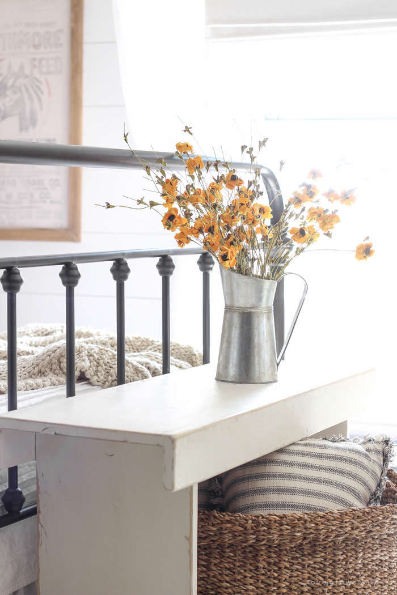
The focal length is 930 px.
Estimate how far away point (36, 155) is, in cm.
175.0
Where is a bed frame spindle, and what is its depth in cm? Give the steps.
Position in the image: (70, 284)
Endpoints: (70, 262), (71, 395)
Span in the image = sqrt((71 - 70)**2 + (395 - 262)**2) = 133 px
Real span ~ 26.8 cm
Distance from the camera = focal length * real span / span in the image = 930 * 26.8 / 133 = 187.4 cm
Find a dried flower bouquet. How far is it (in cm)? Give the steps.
Position in the image: (241, 212)
Endpoints: (108, 202), (372, 250)
Span in the image = sqrt((372 - 108)**2 + (250 - 202)**2) = 268 px
Real span ~ 52.7 cm
Distance from the camera = focal length * real span / span in the image = 930 * 52.7 / 268 = 182.9 cm
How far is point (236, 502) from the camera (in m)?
1.784
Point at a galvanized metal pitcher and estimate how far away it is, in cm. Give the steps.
Position in the image: (250, 330)
Endpoints: (248, 383), (253, 276)
Span in the image = sqrt((253 - 248)**2 + (383 - 276)**2) = 107 px
Real span ~ 21.6 cm
Distance from the camera = focal length * real span / span in the image = 930 * 21.6 / 107 = 187.7 cm
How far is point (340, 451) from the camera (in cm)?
185.2
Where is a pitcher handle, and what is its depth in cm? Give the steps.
Position in the image: (295, 317)
Endpoints: (278, 366), (299, 275)
Span in the image = sqrt((299 - 278)**2 + (366 - 275)**2) = 93 px
Real span ~ 20.2 cm
Distance from the camera = focal length * real span / span in the image = 930 * 20.2 / 93 = 202.0 cm
